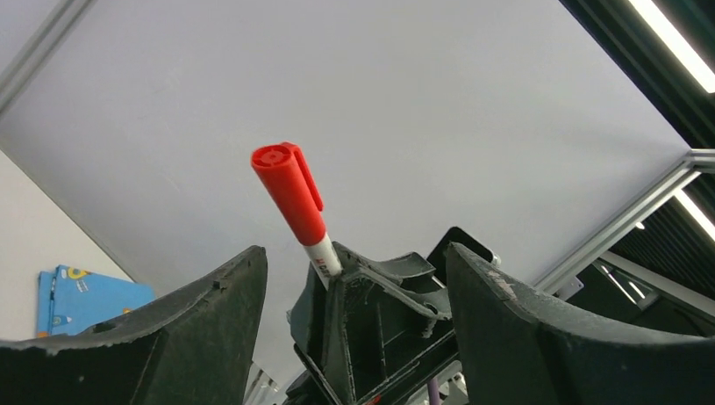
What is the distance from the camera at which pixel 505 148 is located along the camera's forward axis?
0.718 meters

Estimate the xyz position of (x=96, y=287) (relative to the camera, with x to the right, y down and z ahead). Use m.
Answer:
(-0.445, 0.145, 0.641)

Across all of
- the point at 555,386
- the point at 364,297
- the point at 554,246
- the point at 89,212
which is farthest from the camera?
the point at 89,212

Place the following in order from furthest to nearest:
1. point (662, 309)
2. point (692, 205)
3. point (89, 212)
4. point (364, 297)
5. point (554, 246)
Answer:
point (662, 309), point (692, 205), point (89, 212), point (554, 246), point (364, 297)

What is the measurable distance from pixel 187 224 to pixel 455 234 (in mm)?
660

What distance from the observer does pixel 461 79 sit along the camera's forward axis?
2.324 feet

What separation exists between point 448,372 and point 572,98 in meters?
0.650

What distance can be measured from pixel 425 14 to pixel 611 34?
2379 mm

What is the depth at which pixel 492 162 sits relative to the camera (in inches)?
28.46

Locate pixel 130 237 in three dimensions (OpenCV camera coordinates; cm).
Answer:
(-48.0, 7.4, 79.8)

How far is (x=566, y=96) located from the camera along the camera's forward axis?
698 millimetres

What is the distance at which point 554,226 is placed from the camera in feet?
2.395

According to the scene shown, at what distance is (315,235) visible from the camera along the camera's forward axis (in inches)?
4.98

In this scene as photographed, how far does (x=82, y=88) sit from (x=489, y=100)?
80.6 centimetres

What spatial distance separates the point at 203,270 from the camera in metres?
0.796

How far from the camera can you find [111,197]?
2.593 feet

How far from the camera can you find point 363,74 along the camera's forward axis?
0.722 m

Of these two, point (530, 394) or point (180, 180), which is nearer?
point (530, 394)

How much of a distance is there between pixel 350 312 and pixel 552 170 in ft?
2.228

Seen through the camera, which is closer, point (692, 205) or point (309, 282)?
point (309, 282)

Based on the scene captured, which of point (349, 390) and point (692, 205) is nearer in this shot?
point (349, 390)

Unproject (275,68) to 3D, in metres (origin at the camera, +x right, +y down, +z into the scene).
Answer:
(-0.158, -0.259, 0.733)

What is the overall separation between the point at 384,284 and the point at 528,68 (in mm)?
674
